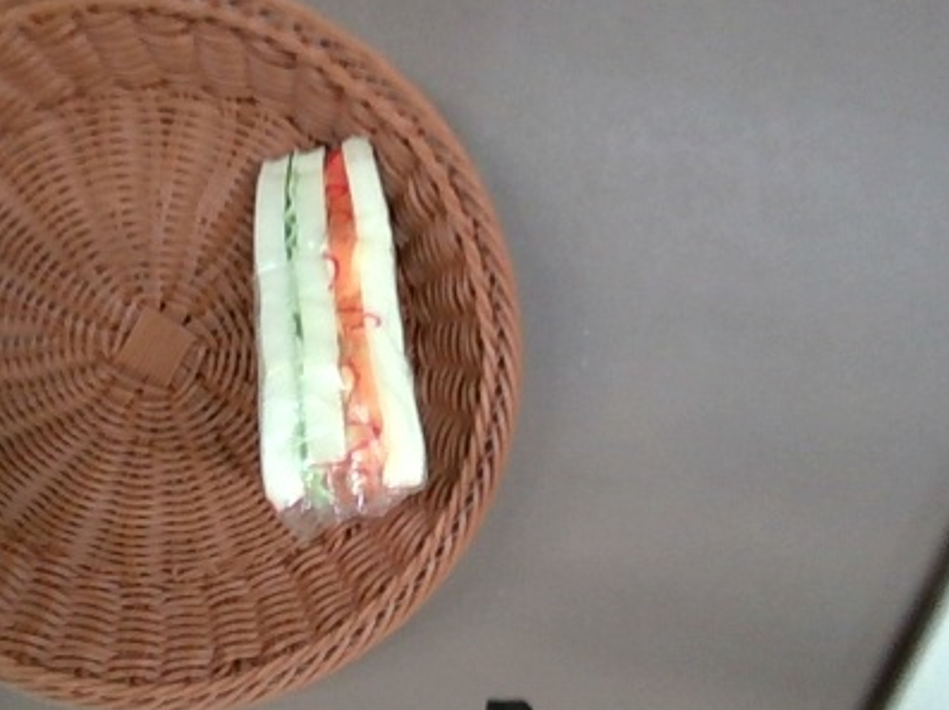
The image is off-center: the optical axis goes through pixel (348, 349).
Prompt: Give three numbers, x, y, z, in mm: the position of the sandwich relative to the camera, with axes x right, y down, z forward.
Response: -3, -4, 313

